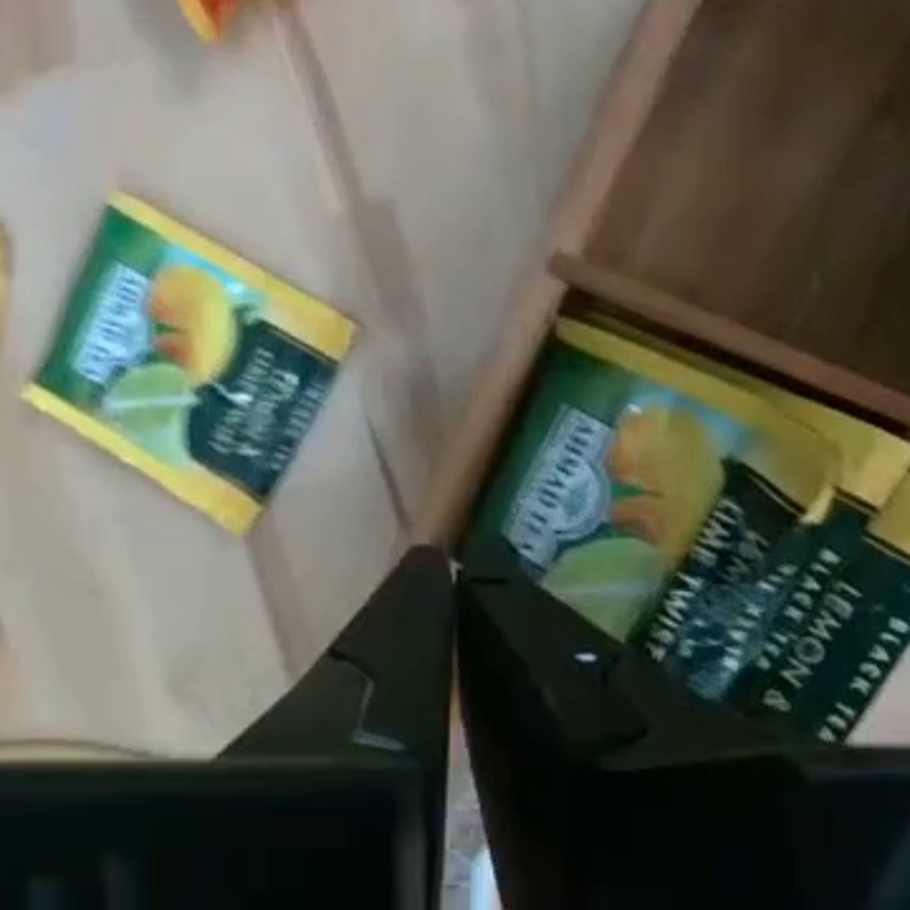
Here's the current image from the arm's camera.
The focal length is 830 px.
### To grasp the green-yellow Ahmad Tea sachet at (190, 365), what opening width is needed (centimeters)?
8 centimeters

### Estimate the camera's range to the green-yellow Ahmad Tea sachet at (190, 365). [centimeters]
22 centimeters

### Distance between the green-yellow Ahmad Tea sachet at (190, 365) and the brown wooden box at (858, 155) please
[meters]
0.16 meters

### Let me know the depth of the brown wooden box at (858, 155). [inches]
7 inches

